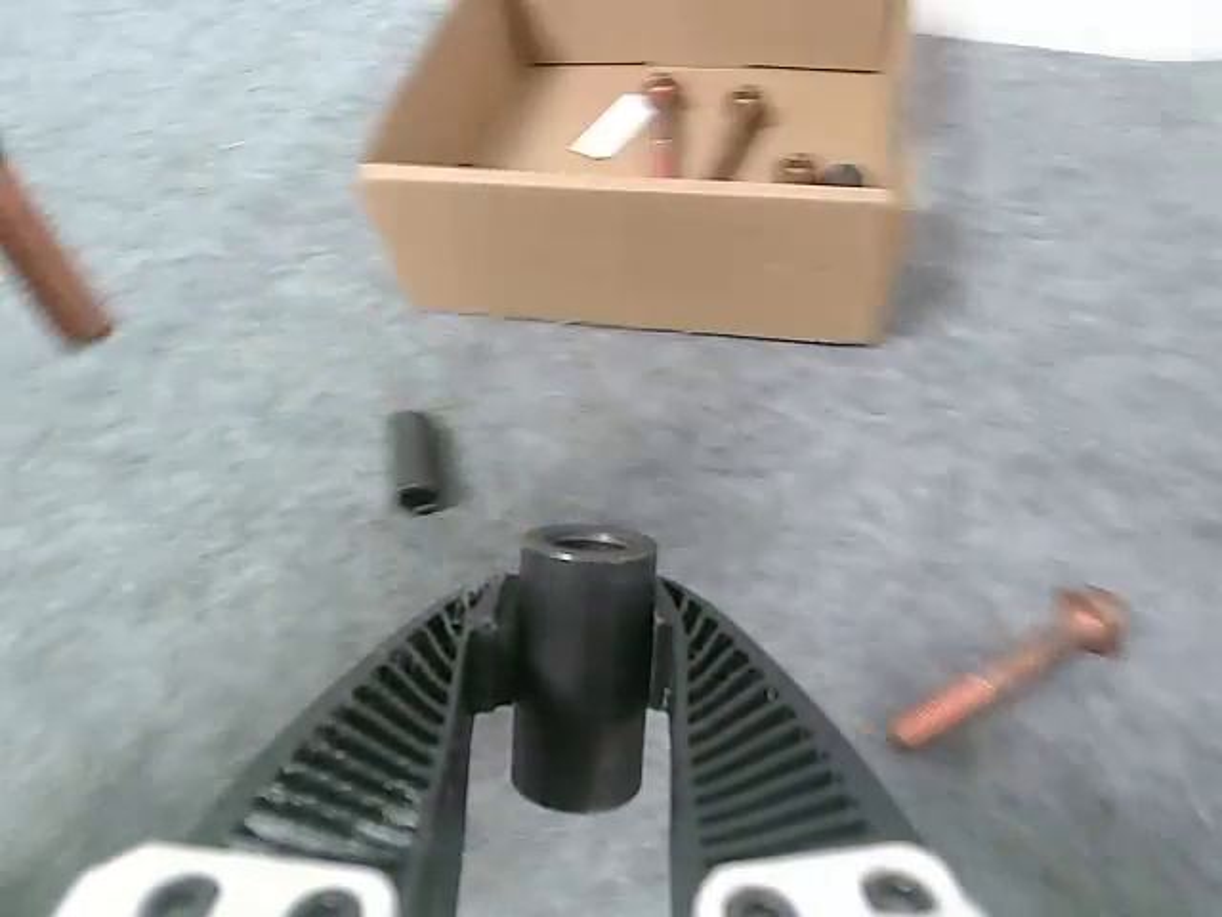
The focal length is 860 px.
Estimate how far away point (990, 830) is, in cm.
22.5
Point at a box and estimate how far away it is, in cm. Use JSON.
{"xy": [499, 220], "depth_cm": 30.5}
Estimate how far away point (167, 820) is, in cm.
24.4
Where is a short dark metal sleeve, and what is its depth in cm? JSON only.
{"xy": [587, 583], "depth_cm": 11.6}
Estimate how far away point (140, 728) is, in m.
0.26
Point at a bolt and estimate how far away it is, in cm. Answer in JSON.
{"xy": [1093, 616], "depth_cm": 24.2}
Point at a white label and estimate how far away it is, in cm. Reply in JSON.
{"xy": [631, 113], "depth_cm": 41.6}
